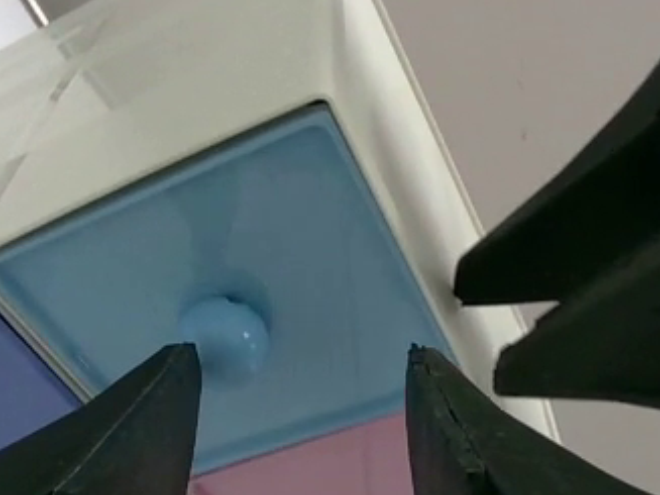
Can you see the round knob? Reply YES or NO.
YES
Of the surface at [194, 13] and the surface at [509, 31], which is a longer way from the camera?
the surface at [509, 31]
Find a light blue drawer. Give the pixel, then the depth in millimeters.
[212, 255], 148 millimeters
